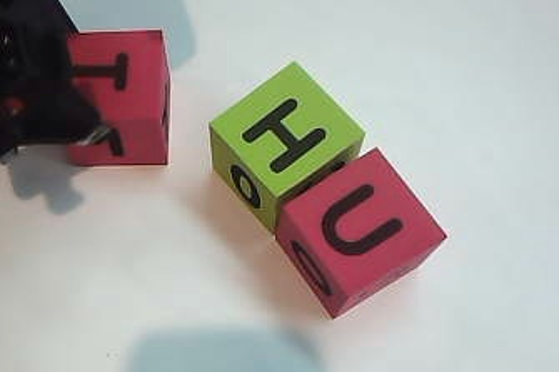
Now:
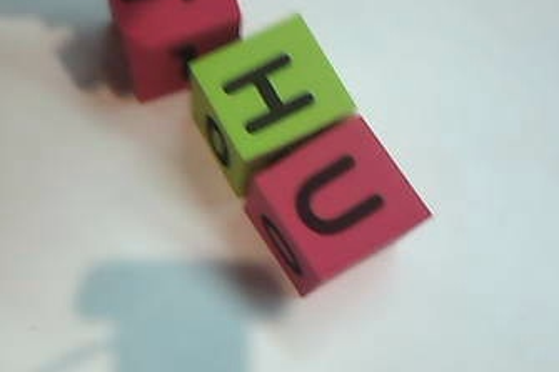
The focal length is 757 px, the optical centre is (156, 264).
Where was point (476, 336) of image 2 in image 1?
[496, 353]
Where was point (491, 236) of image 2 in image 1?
[509, 260]
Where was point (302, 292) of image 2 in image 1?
[332, 313]
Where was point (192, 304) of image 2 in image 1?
[229, 323]
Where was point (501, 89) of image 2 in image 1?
[516, 125]
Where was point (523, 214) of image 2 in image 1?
[539, 240]
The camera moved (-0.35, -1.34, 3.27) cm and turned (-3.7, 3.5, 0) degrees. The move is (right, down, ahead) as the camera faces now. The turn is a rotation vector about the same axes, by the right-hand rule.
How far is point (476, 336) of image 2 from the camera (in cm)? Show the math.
In image 1: (496, 353)
Lens distortion: small
Corrected for the turn = (496, 353) rotated by (3.7, -3.5, 0) degrees = (440, 302)
Disparity in x = 440 − 476 = -36 px
Pixels from centre = 440 − 156 = 284 px
Depth = (focal length × move right − pixels from centre × move ahead) ÷ disparity = (757 × (-0.35) − 284 × 3.27) ÷ (-36) = (-264.95 − 928.68) ÷ (-36) = -1193.63 ÷ (-36) = 33.2 cm
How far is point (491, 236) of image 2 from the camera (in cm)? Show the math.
In image 1: (509, 260)
Lens distortion: small
Corrected for the turn = (509, 260) rotated by (3.7, -3.5, 0) degrees = (455, 212)
Disparity in x = 455 − 491 = -36 px
Pixels from centre = 455 − 156 = 299 px
Depth = (focal length × move right − pixels from centre × move ahead) ÷ disparity = (757 × (-0.35) − 299 × 3.27) ÷ (-36) = (-264.95 − 977.73) ÷ (-36) = -1242.68 ÷ (-36) = 34.5 cm
